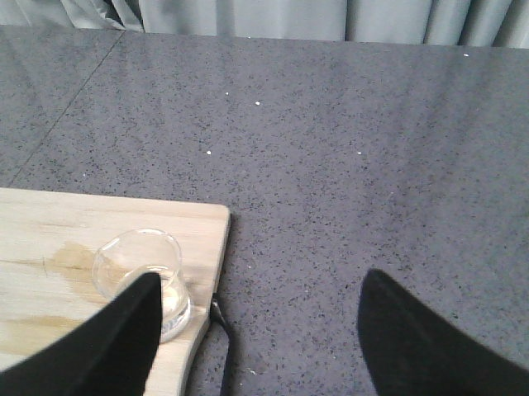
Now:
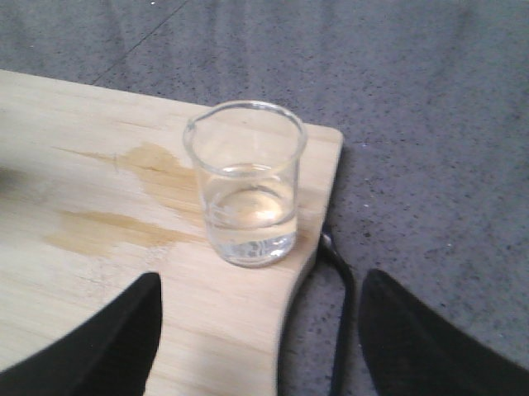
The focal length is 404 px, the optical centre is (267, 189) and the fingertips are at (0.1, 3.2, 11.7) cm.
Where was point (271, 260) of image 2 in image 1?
[173, 335]
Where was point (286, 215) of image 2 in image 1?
[179, 304]
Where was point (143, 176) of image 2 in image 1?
[68, 276]
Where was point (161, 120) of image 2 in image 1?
[79, 218]
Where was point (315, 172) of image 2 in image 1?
[207, 250]
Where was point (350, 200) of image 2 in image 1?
[237, 264]
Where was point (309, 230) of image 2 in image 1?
[202, 303]
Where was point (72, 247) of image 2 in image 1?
[17, 350]
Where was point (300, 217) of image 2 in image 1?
[195, 293]
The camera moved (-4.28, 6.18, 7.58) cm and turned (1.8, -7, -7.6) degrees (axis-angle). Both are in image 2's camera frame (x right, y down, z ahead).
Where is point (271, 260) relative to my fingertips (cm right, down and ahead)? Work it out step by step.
In image 1: (173, 335)
Lens distortion: small
With the camera's turn undone = (173, 335) rotated by (-1.8, 7, 7.6) degrees = (204, 335)
Disparity in y = 335 - 260 = 75 px
Pixels from centre = 335 - 189 = 146 px
Depth = (focal length × move down - pixels from centre × move ahead) / disparity = (404 × 6.18 - 146 × 7.58) / 75 = (2496.72 - 1106.68) / 75 = 1390.04 / 75 = 18.5 cm
Right of the camera = (x - centre x) × depth / focal length = (271 - 267) × 18.5 / 404 = 0.2 cm
Down from the camera = (y - centre y) × depth / focal length = (260 - 189) × 18.5 / 404 = 3.3 cm
From the fingertips = (right, down, depth) - fingertips = (0.2, 3.3, 18.5) - (0.1, 3.2, 11.7) = (0.1, 0.1, 6.8) cm
Between the fingers? no
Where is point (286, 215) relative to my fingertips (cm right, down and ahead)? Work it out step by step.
In image 1: (179, 304)
Lens distortion: small
With the camera's turn undone = (179, 304) rotated by (-1.8, 7, 7.6) degrees = (214, 306)
Disparity in y = 306 - 215 = 91 px
Pixels from centre = 306 - 189 = 117 px
Depth = (focal length × move down - pixels from centre × move ahead) / disparity = (404 × 6.18 - 117 × 7.58) / 91 = (2496.72 - 886.86) / 91 = 1609.86 / 91 = 17.7 cm
Right of the camera = (x - centre x) × depth / focal length = (286 - 267) × 17.7 / 404 = 0.8 cm
Down from the camera = (y - centre y) × depth / focal length = (215 - 189) × 17.7 / 404 = 1.1 cm
From the fingertips = (right, down, depth) - fingertips = (0.8, 1.1, 17.7) - (0.1, 3.2, 11.7) = (0.7, -2.1, 6.0) cm
Between the fingers? no
